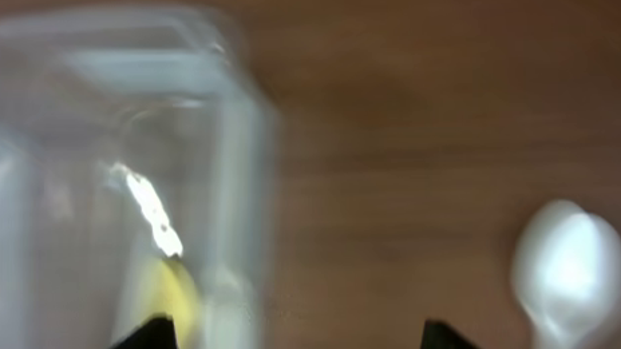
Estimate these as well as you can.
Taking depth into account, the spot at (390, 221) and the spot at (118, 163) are 18 centimetres apart.
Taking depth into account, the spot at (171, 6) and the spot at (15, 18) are 13 centimetres apart.
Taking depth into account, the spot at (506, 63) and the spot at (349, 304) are 16 centimetres apart.
